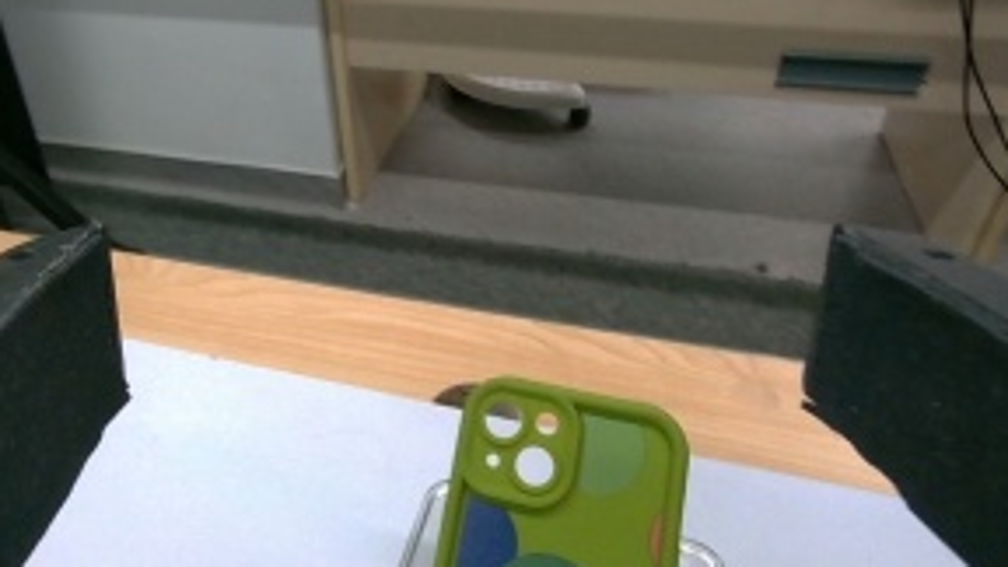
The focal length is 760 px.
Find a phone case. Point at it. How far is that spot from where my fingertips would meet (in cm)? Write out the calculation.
Where the fingertips would meet: pixel (453, 249), depth ≈ 11.2 cm
Phone case: pixel (558, 547), depth ≈ 24.9 cm
Forward = object depth − fingertip depth = 24.9 − 11.2 = 13.7 cm
Right of the fingertips ≈ 4.5 cm
Down from the fingertips ≈ 10.6 cm
Distance = √(forward² + right² + down²) = √(13.7² + 4.5² + 10.6²) = 17.9 cm
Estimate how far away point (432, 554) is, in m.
0.273
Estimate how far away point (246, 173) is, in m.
1.728
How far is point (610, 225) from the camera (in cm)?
159.3
